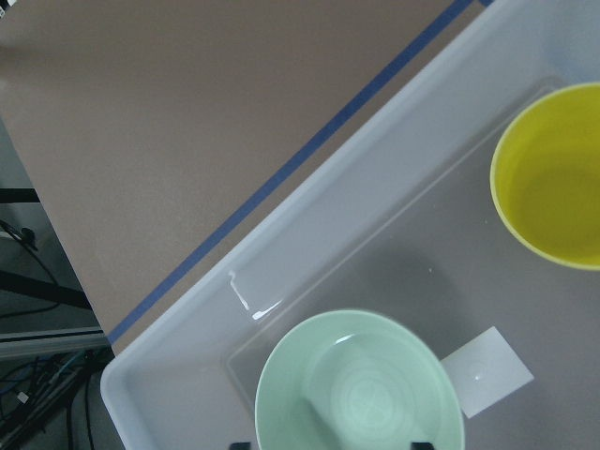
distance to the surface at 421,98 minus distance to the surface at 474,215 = -6.6cm.
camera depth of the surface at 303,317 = 31.0cm.
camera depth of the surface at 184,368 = 30.9cm.
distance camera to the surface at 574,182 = 25.0cm.
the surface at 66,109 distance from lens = 44.3cm.
